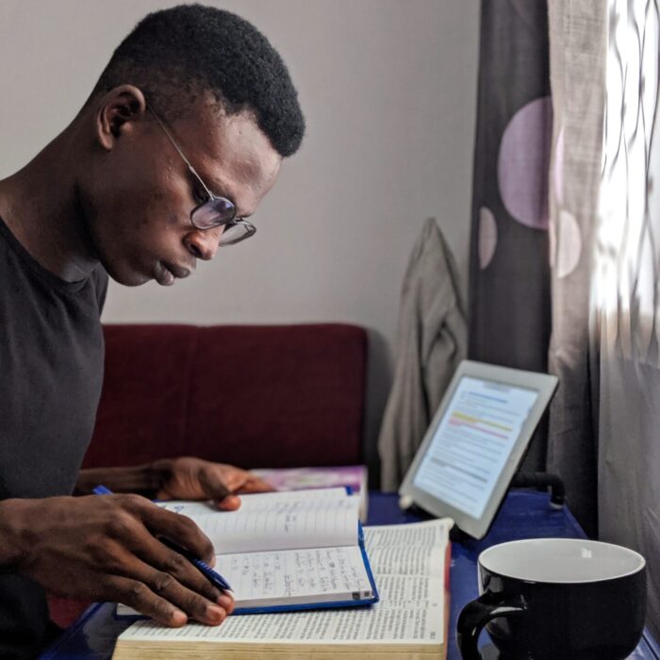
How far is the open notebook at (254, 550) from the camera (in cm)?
91.7
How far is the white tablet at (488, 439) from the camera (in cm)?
124.2
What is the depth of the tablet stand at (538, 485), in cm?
118.7
